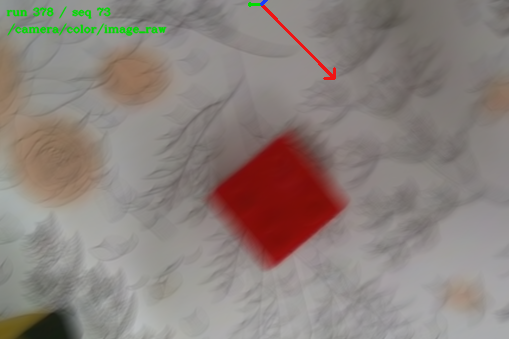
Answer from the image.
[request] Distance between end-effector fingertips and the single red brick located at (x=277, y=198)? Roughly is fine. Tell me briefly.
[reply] approx 6 centimetres
